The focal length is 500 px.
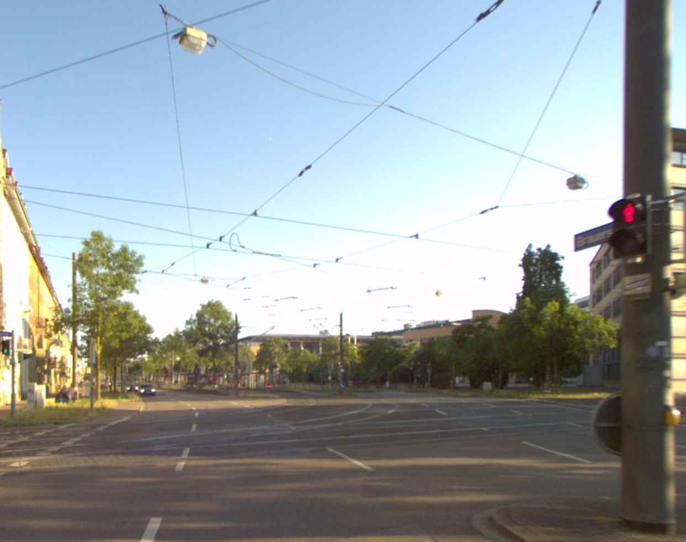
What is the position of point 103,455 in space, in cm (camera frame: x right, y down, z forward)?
(-527, 397, 980)

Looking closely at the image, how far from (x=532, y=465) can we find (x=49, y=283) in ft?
219

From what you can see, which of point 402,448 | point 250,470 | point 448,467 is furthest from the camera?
point 402,448

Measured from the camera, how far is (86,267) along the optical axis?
2775 centimetres

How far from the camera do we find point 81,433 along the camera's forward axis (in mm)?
13649

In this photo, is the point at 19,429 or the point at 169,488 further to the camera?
the point at 19,429

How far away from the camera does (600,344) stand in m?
45.3

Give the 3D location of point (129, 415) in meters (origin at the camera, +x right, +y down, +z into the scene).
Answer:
(-10.27, 6.74, 22.10)

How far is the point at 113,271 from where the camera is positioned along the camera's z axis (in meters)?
30.5

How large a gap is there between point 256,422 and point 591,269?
16.4 m

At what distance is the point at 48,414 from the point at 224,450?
12.5 m

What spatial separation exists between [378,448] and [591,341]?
121 feet

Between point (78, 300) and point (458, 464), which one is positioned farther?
point (78, 300)

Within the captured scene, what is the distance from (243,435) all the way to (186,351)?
199 ft

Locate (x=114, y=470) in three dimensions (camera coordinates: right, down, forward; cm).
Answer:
(-419, 358, 817)

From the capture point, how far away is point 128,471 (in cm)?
819

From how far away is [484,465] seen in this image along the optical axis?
10.6m

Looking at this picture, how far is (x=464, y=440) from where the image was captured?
1510 cm

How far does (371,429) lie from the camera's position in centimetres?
1811

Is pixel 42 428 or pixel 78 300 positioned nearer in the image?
pixel 42 428

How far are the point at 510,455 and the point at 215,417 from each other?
12.1 meters

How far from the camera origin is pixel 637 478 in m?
5.25

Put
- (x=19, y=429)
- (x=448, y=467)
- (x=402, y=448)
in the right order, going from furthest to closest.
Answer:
1. (x=19, y=429)
2. (x=402, y=448)
3. (x=448, y=467)
